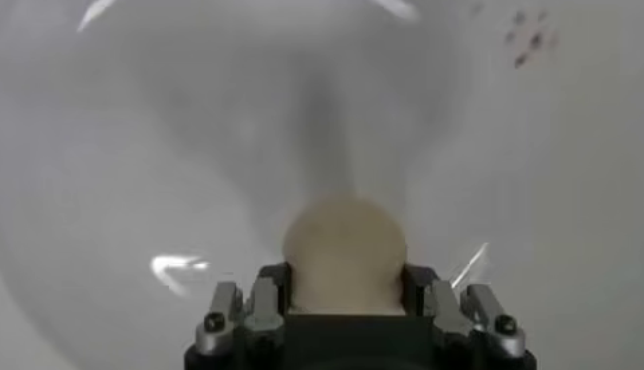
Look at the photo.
- Tell me the distance from the viewpoint to the plate @ (157, 122). (in centimeters) A rough figure will do.
- 27 cm
- I want to know how far the surface at (27, 236) is from the camera. (in centimeters) A rough figure will do.
- 26 cm
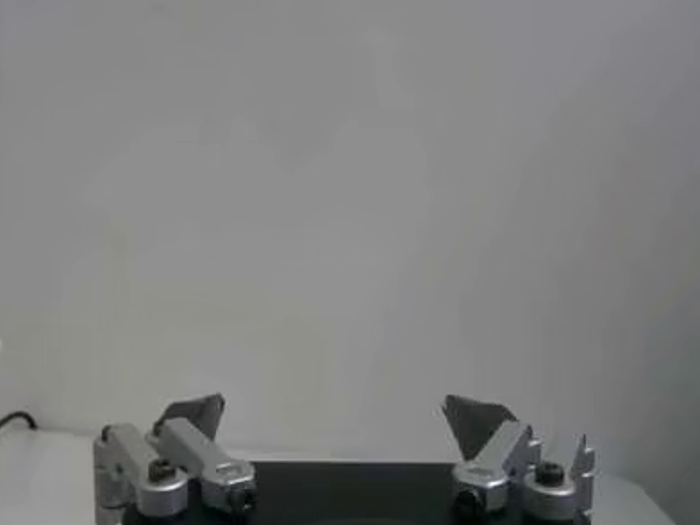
- Tell me the distance from the viewpoint to the surface at (9, 315). (in centimeters) A rough figure will do.
- 62 cm
- I want to know how far the surface at (329, 11) is from the camera. (in centimeters) A rough figure will do.
- 57 cm
